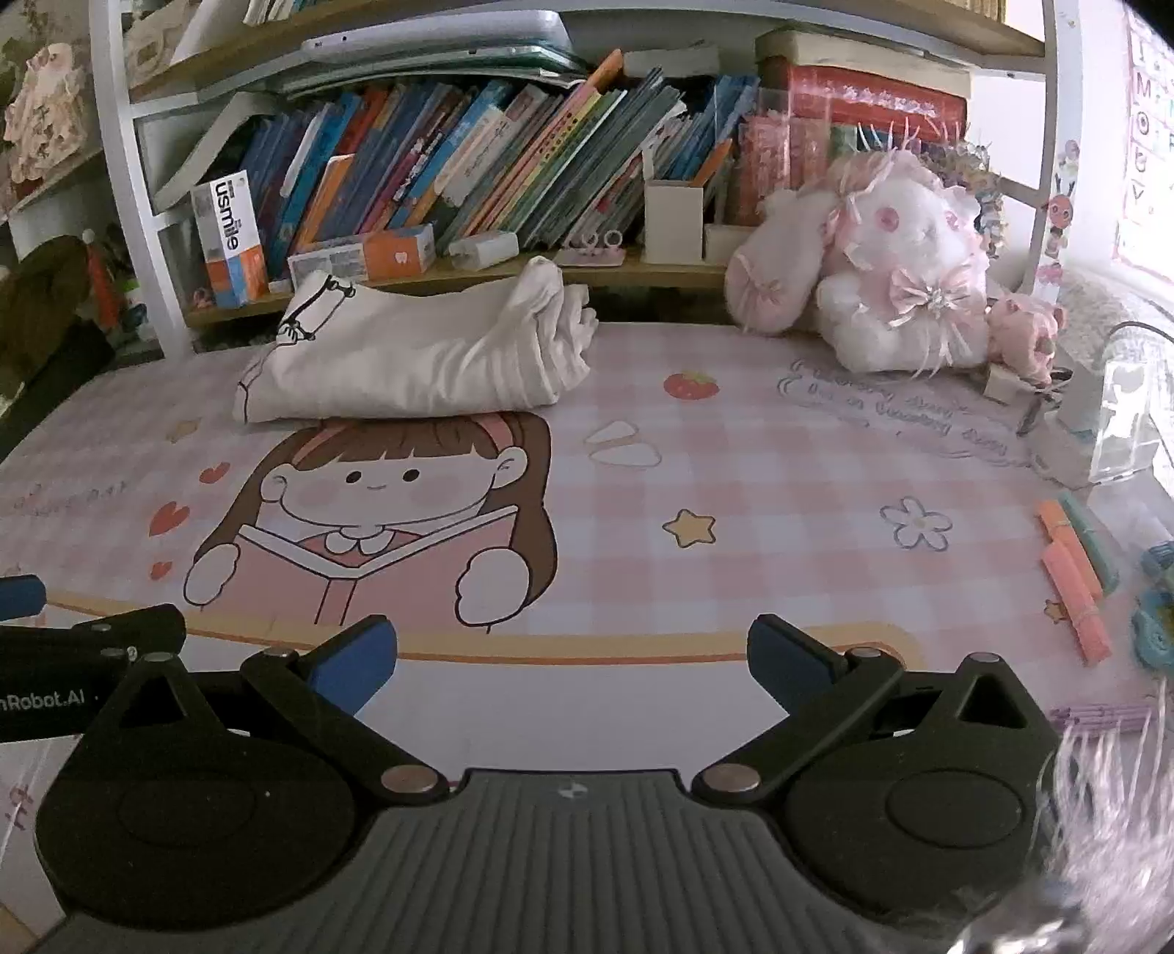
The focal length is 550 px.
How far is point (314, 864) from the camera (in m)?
0.039
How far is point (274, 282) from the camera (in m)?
0.486
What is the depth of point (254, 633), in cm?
21.9
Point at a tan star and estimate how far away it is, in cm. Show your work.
Location: (690, 528)
Edges: (663, 528), (712, 528)
Apparent size = 712 - 663 = 49 px
Actual size ≈ 2.4 cm
Distance from the camera = focal length * actual size / apparent size = 550 * 2.4 / 49 = 26.9 cm
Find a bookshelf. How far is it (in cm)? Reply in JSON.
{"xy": [633, 273], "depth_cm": 44.3}
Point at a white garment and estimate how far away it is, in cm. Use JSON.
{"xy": [495, 346], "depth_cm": 33.3}
